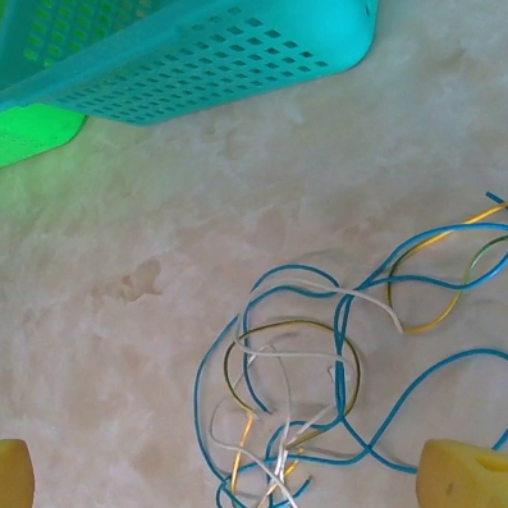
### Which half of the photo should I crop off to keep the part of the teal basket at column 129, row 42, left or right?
Right.

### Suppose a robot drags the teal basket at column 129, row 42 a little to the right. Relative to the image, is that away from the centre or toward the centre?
Toward the centre.

